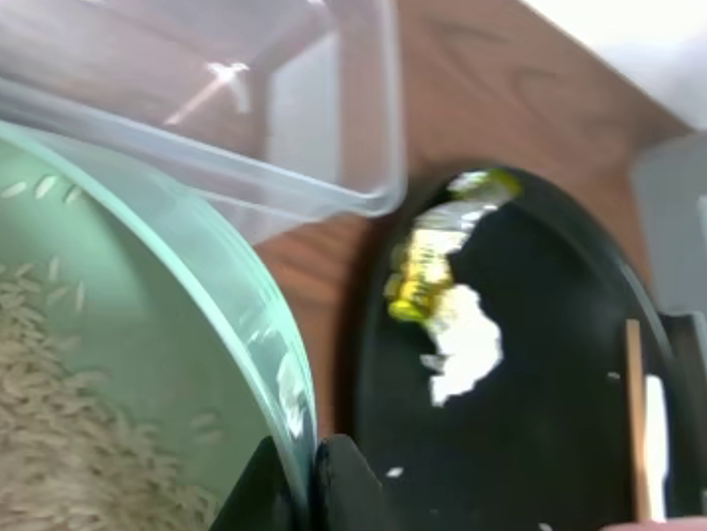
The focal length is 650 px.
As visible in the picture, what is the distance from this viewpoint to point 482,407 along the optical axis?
408 mm

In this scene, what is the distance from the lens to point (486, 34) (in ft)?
1.793

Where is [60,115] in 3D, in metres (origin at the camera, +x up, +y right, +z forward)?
(0.043, -0.084, 0.178)

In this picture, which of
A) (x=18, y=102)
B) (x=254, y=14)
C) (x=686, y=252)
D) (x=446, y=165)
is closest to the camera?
(x=18, y=102)

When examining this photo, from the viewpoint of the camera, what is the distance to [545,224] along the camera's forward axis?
514 mm

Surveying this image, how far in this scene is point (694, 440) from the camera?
54.9 centimetres

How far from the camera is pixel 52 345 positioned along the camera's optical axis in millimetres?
123

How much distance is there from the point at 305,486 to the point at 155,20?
0.294 metres

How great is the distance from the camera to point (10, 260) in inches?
4.74

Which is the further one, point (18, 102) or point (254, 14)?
point (254, 14)

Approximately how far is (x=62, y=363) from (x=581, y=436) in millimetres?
420

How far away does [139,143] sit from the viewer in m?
0.191

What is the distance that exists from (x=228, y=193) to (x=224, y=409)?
0.444 ft

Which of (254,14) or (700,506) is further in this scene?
(700,506)

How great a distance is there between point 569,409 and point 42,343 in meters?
0.415

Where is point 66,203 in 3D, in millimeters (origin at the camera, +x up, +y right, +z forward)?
(11, -52, 113)

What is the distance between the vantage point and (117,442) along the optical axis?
0.123 meters

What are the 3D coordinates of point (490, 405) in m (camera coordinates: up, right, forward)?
(-0.087, 0.084, 0.413)

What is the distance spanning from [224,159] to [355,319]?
171 millimetres

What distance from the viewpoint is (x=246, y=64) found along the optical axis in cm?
34.7

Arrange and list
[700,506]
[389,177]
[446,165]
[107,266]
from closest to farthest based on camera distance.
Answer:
[107,266]
[389,177]
[446,165]
[700,506]

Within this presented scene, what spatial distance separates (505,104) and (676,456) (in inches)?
12.39

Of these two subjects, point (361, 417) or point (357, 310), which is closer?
point (361, 417)
